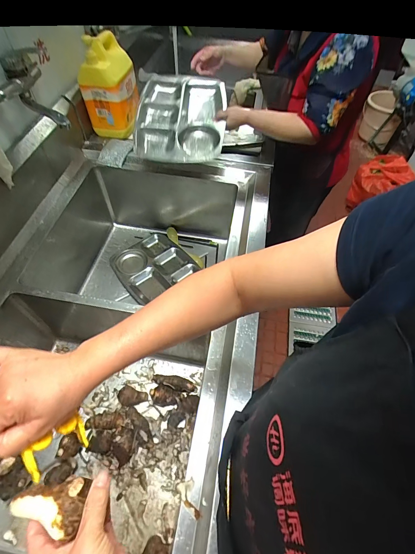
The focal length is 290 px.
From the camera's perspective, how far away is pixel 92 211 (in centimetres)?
109.6

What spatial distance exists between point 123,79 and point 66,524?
1020mm

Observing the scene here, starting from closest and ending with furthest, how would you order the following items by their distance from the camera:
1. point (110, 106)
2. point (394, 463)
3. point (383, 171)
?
point (394, 463), point (110, 106), point (383, 171)

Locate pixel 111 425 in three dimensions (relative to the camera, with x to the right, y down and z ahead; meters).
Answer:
(-0.253, 0.390, 0.769)

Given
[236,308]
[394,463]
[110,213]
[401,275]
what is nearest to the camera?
[394,463]

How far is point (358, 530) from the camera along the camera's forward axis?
0.175 m

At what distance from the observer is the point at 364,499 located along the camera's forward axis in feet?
0.581

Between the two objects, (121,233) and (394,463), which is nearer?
(394,463)

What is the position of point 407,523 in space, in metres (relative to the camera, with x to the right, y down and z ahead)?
(0.107, 0.132, 0.156)

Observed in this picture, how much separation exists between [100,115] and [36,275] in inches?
22.15

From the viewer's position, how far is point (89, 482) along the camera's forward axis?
1.071 ft

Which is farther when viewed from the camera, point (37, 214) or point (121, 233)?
point (121, 233)

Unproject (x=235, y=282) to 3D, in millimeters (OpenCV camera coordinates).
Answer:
(33, 6, 348)

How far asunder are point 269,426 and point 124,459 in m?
0.613

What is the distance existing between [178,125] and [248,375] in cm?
69.3

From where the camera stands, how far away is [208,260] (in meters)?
1.123

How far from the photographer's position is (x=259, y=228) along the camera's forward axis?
115.2cm

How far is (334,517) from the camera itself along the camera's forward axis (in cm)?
19.2

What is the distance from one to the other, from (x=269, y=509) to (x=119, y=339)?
222 mm

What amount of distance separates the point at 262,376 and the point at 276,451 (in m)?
0.413

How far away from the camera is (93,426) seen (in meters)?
0.766

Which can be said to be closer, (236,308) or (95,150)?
(236,308)

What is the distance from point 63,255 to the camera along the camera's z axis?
3.273 feet
